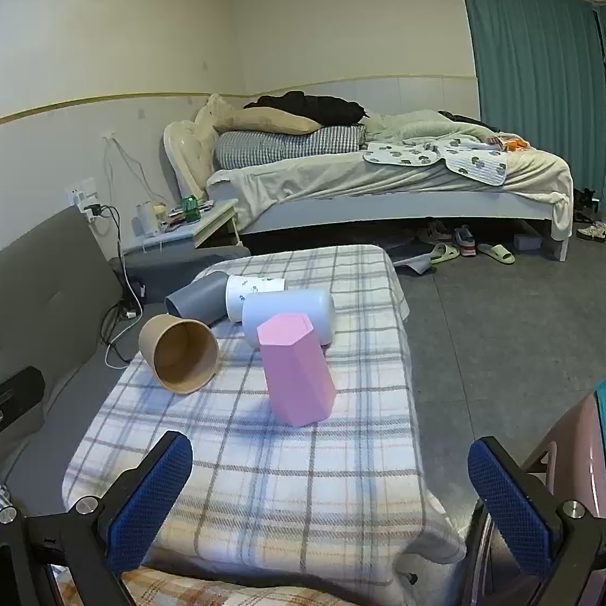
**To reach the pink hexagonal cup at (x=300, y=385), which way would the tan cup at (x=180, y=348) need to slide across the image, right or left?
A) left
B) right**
B

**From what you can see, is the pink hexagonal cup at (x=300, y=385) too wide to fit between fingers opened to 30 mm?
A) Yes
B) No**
A

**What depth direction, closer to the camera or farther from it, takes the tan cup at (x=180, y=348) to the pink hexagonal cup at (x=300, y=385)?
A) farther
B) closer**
B

